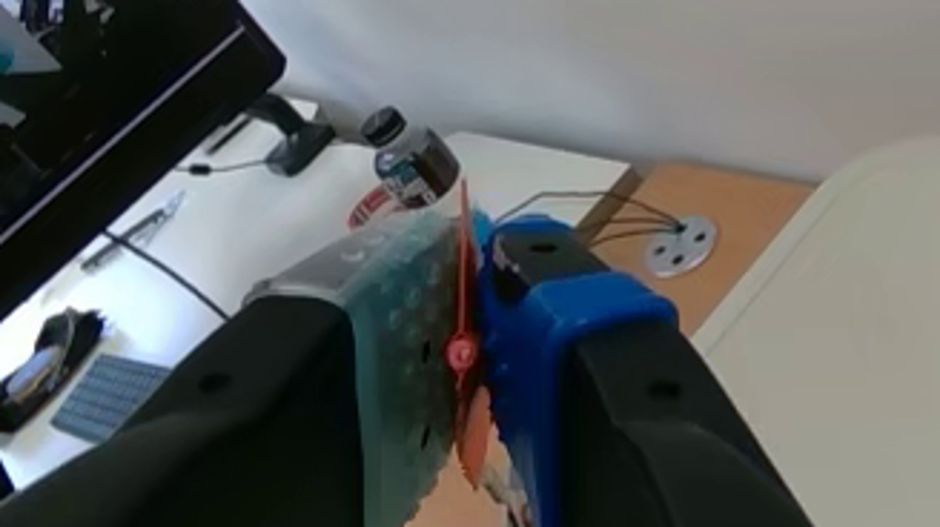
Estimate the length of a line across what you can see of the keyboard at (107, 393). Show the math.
Physical span ≈ 11.4 cm
Opposite edges: (73, 433), (135, 362)
Span in pixels = sqrt((135 - 73)^2 + (433 - 362)^2) = 94 px
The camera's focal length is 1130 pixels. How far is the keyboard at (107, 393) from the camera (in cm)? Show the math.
Depth = focal length * physical span / span in pixels = 1130 * 11.4 / 94 = 137.0 cm
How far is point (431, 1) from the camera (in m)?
1.280
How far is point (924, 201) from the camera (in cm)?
59.0
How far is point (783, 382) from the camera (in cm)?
55.3
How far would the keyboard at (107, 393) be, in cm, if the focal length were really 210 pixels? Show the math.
Depth = focal length * physical span / span in pixels = 210 * 11.4 / 94 = 25.5 cm
